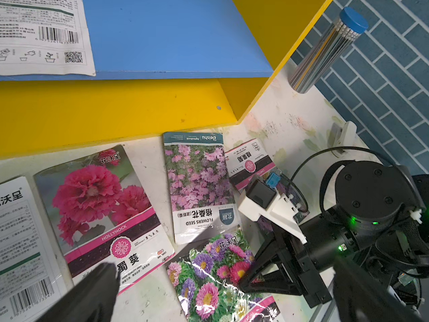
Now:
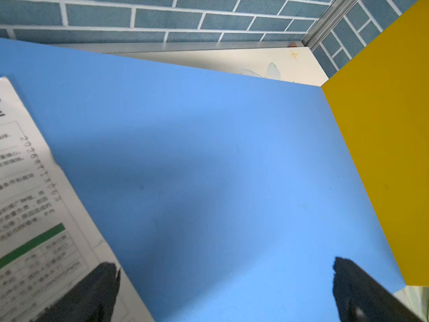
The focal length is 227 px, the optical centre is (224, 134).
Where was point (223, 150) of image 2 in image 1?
[162, 4]
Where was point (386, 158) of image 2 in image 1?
[257, 10]
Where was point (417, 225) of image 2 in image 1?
[271, 35]
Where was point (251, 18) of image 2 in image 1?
out of view
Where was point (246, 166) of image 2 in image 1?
[176, 12]
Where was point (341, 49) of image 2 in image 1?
out of view
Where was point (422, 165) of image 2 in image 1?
[268, 3]
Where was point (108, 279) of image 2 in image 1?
on the gripper
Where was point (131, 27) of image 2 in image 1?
out of view
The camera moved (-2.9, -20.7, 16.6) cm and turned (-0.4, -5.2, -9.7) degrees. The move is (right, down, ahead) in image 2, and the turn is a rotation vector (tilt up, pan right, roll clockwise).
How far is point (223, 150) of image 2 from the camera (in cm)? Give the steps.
Same point in image 1: (162, 4)
Lens distortion: small, but non-square pixels can throw off triangulation
Depth by eye ≈ 17.7 cm
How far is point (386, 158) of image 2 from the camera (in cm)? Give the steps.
Same point in image 1: (257, 10)
Lens distortion: small, but non-square pixels can throw off triangulation
Depth by eye ≈ 21.4 cm
